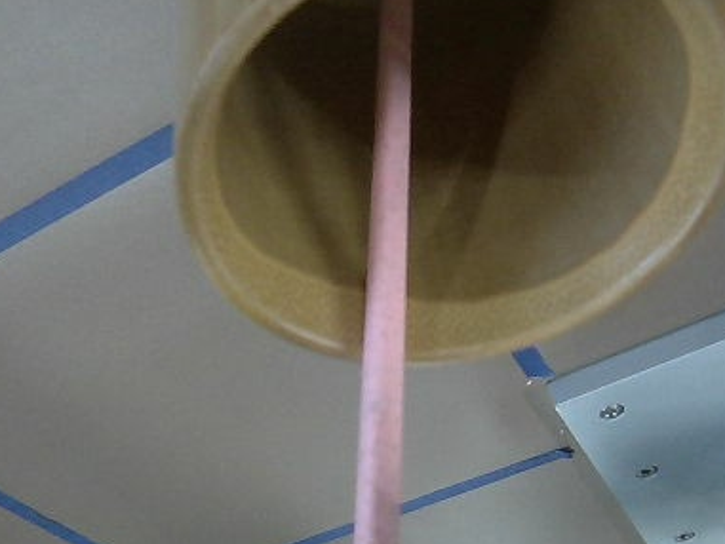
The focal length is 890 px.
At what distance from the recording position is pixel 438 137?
0.187 metres

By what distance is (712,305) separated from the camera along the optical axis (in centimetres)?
35.8

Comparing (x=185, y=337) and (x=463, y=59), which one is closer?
(x=463, y=59)

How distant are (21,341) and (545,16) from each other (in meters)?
0.234

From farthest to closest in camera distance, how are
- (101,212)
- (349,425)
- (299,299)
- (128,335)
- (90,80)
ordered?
(349,425), (128,335), (101,212), (90,80), (299,299)

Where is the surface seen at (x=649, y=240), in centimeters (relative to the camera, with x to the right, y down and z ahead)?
(4.7, -0.5, 14.6)

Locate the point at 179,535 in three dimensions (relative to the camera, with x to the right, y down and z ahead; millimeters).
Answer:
(-93, 134, 441)

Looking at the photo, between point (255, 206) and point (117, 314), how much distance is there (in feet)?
0.626

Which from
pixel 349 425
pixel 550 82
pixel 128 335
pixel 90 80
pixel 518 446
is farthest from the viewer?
pixel 518 446

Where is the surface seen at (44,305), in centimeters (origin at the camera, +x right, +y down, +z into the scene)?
(-11.4, 1.2, 31.5)

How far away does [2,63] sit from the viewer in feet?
0.814

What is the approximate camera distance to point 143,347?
13.26 inches

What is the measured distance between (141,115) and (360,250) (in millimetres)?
128

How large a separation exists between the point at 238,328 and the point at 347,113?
6.62 inches

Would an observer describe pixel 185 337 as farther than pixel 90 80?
Yes

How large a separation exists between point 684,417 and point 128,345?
244mm

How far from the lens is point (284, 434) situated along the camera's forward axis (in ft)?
1.273

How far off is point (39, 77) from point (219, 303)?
0.346 feet

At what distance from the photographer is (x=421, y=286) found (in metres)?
0.164

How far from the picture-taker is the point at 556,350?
36.7 centimetres

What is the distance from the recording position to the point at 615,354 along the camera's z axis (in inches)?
14.74

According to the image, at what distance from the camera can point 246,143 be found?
0.153m
